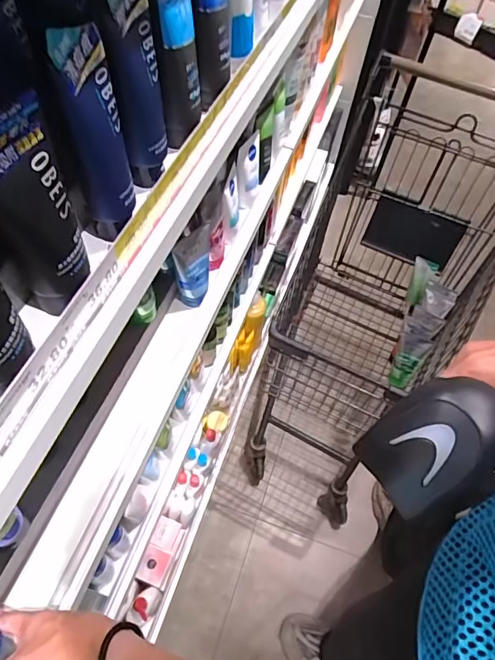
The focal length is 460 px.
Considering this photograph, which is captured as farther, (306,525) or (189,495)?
(306,525)

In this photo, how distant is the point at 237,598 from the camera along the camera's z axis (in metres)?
1.206

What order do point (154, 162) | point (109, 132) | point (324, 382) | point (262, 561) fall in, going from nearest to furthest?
1. point (109, 132)
2. point (154, 162)
3. point (324, 382)
4. point (262, 561)

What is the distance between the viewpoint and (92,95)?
321mm

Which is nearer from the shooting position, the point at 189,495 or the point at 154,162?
the point at 154,162

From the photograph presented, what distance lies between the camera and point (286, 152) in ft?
3.397

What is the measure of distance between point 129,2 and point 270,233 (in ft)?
2.955

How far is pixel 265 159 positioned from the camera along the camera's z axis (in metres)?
0.897

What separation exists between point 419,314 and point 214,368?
50.2 cm

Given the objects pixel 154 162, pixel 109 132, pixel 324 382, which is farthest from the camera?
pixel 324 382

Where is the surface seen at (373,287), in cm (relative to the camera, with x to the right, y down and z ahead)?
(36.5, -12.2, 132.5)

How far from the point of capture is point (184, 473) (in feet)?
3.722

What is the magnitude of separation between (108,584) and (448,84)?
4.169ft

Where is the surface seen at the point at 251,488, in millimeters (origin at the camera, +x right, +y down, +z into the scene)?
(13, 474, 1366)

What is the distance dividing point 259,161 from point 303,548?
1041 millimetres

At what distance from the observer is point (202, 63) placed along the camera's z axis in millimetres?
496

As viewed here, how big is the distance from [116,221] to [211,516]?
1.113 metres

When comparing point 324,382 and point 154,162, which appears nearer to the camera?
point 154,162

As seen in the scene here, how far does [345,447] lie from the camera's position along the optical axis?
147.3 cm

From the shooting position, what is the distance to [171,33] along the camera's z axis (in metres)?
0.400

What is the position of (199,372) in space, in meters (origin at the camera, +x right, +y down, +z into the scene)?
(-0.101, 0.091, 0.965)

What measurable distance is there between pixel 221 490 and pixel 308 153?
4.372 feet

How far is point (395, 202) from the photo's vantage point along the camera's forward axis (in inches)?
45.65
